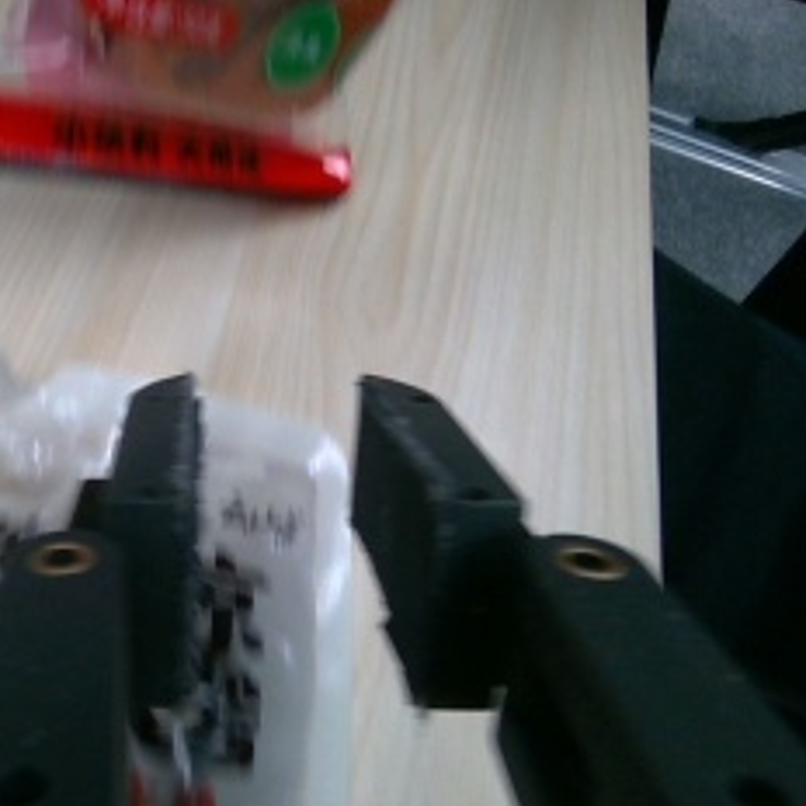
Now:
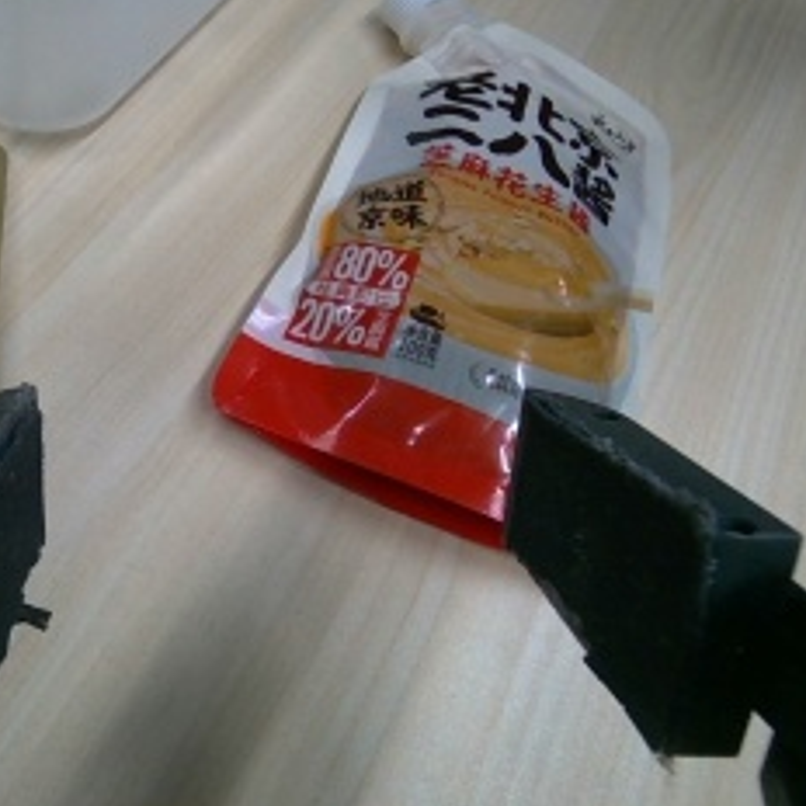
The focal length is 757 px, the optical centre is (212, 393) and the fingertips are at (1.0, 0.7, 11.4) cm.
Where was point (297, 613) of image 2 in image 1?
out of view
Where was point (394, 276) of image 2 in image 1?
out of view
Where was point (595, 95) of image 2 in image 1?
[236, 441]
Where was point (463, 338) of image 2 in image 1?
out of view
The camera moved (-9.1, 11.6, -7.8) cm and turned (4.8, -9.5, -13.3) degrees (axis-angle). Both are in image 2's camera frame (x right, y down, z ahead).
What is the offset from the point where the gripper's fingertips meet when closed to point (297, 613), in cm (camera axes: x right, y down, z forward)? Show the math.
Same point in image 1: out of view, so can't triangulate
Estimated depth ≈ 14.8 cm
Right of the camera = (x - centre x) · depth / focal length = (297 - 212) · 14.8 / 757 = 1.7 cm
Down from the camera = (y - centre y) · depth / focal length = (613 - 393) · 14.8 / 757 = 4.3 cm
From the fingertips = (right, down, depth) - fingertips = (1.7, 4.3, 14.8) - (1.0, 0.7, 11.4) = (0.7, 3.6, 3.4) cm
Is that point where the fingertips would close? no
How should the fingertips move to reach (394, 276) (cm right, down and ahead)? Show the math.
Same point in image 1: out of view, so can't triangulate
Estimated depth ≈ 16.9 cm
Right of the camera = (x - centre x) · depth / focal length = (394 - 212) · 16.9 / 757 = 4.1 cm
Down from the camera = (y - centre y) · depth / focal length = (276 - 393) · 16.9 / 757 = -2.6 cm
From the fingertips = (right, down, depth) - fingertips = (4.1, -2.6, 16.9) - (1.0, 0.7, 11.4) = (3.1, -3.3, 5.5) cm
Is that point where the fingertips would close? no
